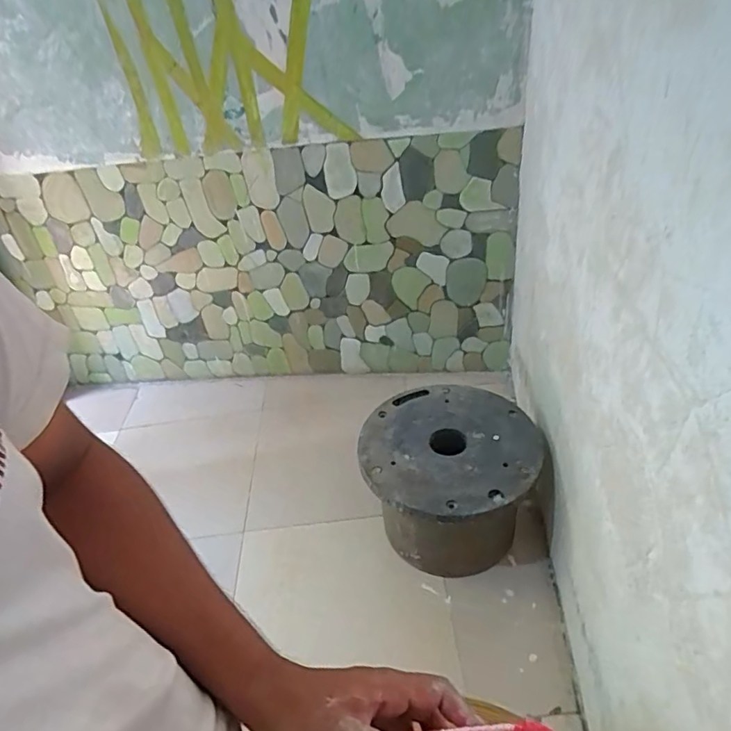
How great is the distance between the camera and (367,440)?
1.50m

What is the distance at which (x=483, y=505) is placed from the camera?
1269 mm

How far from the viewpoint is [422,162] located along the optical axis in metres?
1.75

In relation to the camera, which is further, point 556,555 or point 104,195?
point 104,195

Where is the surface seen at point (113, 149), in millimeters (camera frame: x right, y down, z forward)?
(-836, -719, 1731)

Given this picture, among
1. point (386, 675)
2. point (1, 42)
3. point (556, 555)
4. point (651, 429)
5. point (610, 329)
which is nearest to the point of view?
point (386, 675)

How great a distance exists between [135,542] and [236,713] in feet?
0.42

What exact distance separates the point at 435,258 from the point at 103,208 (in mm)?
1233

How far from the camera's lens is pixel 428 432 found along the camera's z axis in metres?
1.49

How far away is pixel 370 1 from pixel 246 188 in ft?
2.33

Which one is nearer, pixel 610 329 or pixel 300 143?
pixel 610 329

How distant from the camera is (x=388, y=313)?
2145 mm

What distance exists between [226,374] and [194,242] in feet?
2.06

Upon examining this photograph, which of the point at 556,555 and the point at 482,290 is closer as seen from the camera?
the point at 556,555

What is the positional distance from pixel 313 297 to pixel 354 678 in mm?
1803

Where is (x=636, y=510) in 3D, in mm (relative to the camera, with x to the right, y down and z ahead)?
(425, 228, 819)

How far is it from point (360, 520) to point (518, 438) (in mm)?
576

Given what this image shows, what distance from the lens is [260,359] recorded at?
2.28 m

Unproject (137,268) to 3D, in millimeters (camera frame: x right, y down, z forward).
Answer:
(-898, -382, 2056)

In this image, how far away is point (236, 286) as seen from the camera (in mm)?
2074

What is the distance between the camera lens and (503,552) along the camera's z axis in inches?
54.43

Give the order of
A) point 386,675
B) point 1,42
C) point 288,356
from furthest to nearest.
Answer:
point 288,356, point 1,42, point 386,675

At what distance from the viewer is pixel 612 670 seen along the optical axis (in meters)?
0.95
